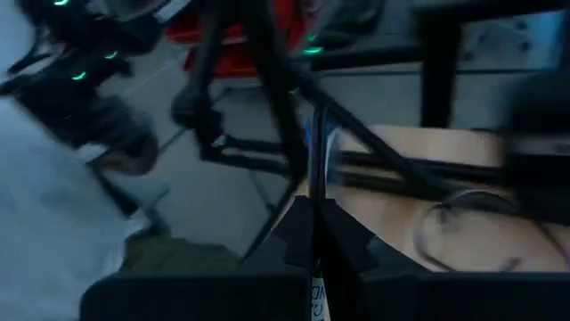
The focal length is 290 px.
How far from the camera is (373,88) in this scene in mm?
1913

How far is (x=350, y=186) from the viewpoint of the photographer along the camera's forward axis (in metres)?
0.511

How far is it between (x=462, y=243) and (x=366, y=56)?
489mm

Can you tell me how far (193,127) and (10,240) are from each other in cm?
39.5

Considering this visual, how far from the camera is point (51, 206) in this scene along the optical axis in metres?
0.595

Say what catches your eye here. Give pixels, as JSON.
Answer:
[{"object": "cables", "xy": [317, 169]}]

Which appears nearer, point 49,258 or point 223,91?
point 49,258

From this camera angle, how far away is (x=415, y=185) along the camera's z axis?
44.5 centimetres

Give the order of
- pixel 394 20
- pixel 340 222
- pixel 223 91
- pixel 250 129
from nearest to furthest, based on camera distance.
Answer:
pixel 340 222
pixel 394 20
pixel 250 129
pixel 223 91

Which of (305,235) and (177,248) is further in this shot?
(177,248)

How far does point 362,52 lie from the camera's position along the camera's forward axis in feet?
2.300

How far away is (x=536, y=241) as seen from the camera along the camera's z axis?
35.6 cm

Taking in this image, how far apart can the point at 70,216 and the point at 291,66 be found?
0.593 meters

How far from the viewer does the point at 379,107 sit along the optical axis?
1740 mm

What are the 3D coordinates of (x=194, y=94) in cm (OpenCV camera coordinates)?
(-18.3, -13.8, 57.8)

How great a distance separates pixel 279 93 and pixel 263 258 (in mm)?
354

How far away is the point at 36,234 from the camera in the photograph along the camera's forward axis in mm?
568

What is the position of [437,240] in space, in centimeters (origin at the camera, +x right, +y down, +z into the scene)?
(20.8, 10.6, 39.5)
